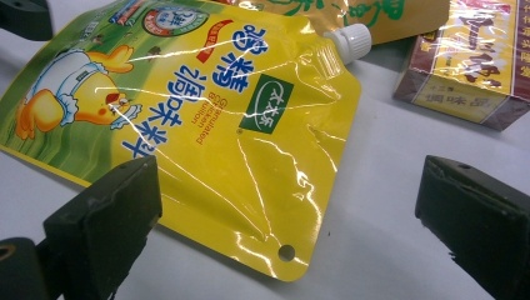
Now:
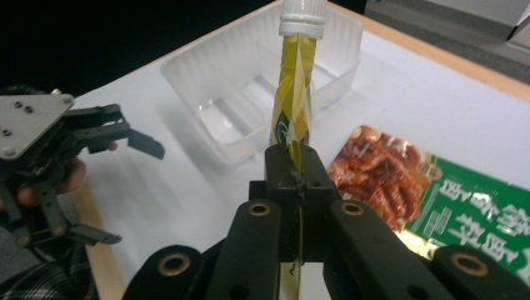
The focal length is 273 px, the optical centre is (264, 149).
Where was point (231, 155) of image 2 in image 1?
out of view
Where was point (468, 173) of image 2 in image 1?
out of view
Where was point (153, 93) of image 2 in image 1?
out of view
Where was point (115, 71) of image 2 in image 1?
out of view
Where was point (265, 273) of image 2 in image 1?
on the gripper
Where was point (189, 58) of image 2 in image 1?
out of view
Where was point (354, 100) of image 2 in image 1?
out of view
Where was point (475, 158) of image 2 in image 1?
out of view
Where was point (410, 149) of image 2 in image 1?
out of view
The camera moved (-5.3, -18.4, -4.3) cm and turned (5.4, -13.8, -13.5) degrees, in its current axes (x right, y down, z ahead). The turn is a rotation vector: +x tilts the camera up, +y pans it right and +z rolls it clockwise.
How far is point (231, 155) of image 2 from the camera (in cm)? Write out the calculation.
Same point in image 1: out of view, so can't triangulate
Depth by eye ≈ 32.2 cm
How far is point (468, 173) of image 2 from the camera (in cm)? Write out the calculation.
Same point in image 1: out of view, so can't triangulate
Depth by eye ≈ 28.6 cm
